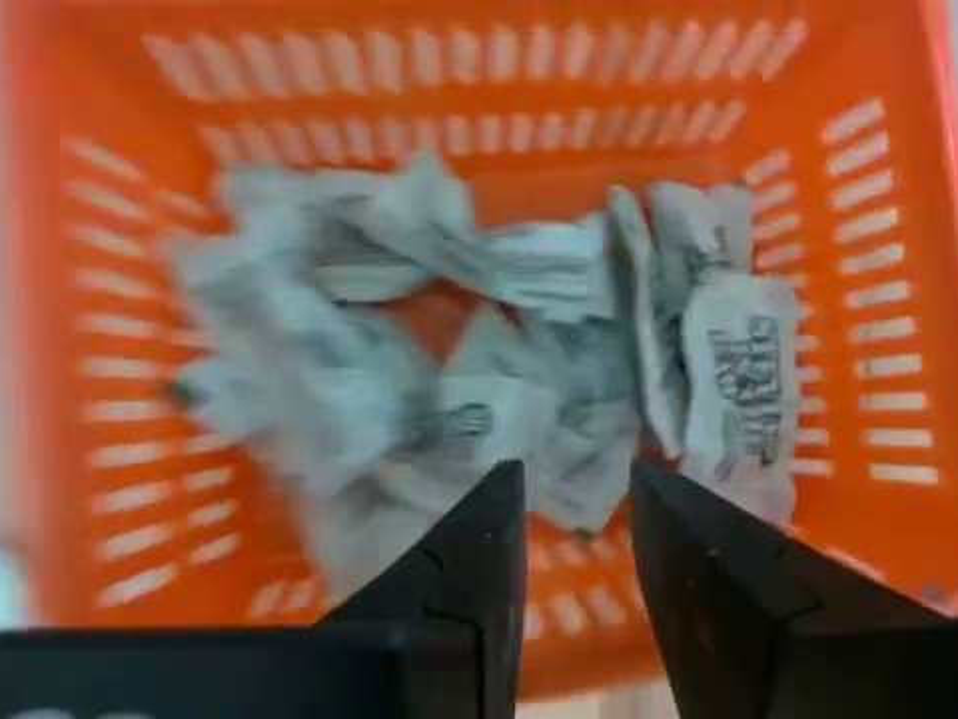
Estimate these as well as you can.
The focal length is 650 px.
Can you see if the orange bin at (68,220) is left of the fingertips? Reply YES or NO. YES
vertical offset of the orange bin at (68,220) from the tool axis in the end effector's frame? Looking through the wrist camera, the vertical separation between the gripper's forward line and the orange bin at (68,220) is 4.3 centimetres up.
